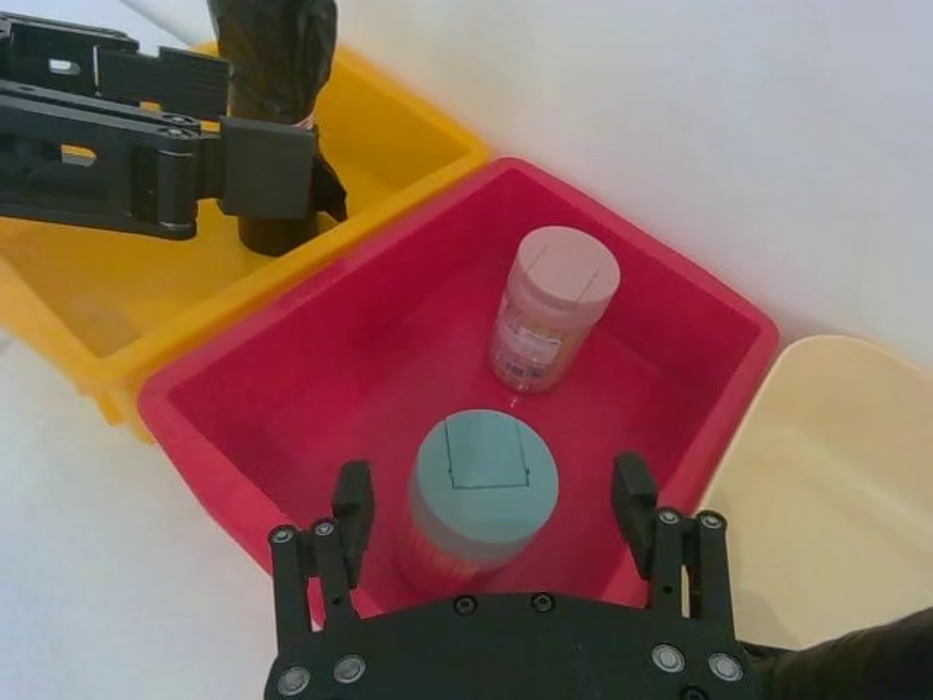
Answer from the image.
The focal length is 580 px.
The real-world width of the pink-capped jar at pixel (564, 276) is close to 4.5 centimeters.
